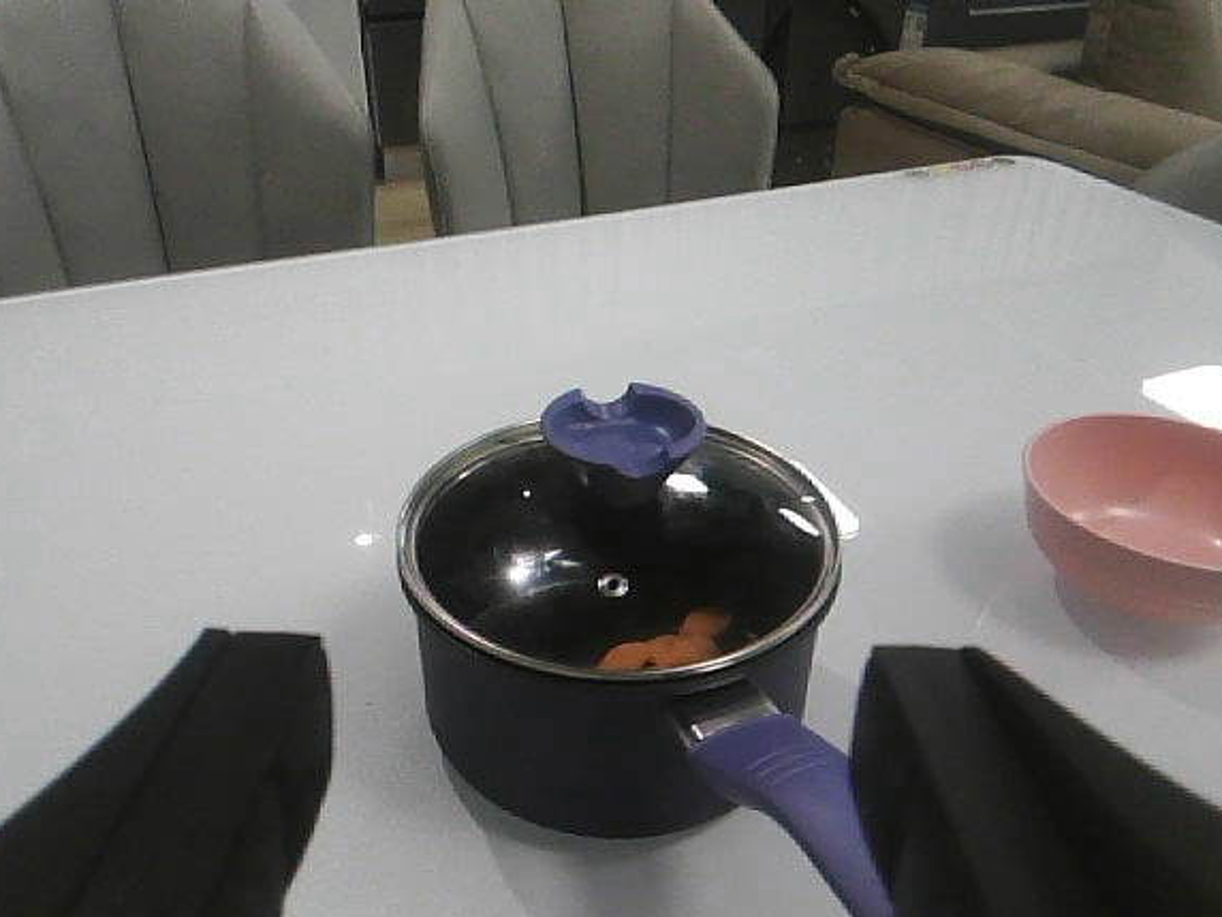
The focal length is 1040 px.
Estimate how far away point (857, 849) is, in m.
0.27
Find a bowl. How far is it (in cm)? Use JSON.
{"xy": [1150, 507], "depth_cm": 55.3}
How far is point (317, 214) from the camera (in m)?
1.24
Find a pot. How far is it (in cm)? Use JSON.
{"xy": [603, 700], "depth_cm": 33.8}
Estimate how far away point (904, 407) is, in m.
0.67
